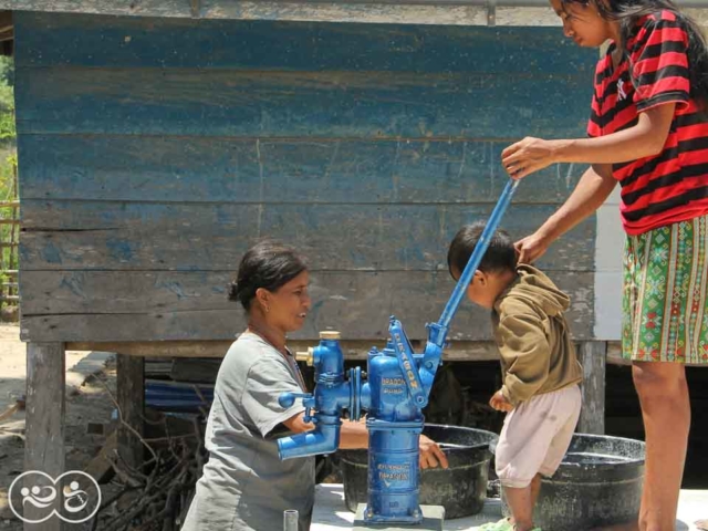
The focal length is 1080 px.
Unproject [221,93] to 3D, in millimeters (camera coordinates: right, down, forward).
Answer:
(-645, -839, 5289)

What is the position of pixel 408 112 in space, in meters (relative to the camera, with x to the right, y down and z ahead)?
(0.27, -0.75, 5.34)

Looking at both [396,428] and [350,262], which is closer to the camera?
[396,428]

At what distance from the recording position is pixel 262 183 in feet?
17.5

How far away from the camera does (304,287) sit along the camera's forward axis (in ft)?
10.5

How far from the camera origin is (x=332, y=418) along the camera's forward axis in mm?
2723

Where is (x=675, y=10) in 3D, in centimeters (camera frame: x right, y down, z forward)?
(85, -68, 288)

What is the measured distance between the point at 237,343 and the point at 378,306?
2376 millimetres

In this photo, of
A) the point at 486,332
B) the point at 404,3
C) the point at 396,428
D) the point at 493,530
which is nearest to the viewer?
the point at 396,428

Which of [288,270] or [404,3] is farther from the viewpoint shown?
[404,3]

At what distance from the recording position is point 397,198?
212 inches

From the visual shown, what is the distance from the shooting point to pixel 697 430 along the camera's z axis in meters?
8.34

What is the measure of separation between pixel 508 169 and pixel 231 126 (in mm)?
2756

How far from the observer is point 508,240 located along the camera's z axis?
315 centimetres

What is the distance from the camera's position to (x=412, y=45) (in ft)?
17.4

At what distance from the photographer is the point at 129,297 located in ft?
17.7

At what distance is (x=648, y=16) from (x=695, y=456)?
19.1ft

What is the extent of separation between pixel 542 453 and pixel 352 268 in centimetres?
248

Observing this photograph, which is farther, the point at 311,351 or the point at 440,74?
the point at 440,74

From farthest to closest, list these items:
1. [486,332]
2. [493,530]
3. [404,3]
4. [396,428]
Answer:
[486,332] → [404,3] → [493,530] → [396,428]

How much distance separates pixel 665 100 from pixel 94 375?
850 cm

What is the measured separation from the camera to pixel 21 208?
5305mm

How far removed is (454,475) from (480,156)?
227 cm
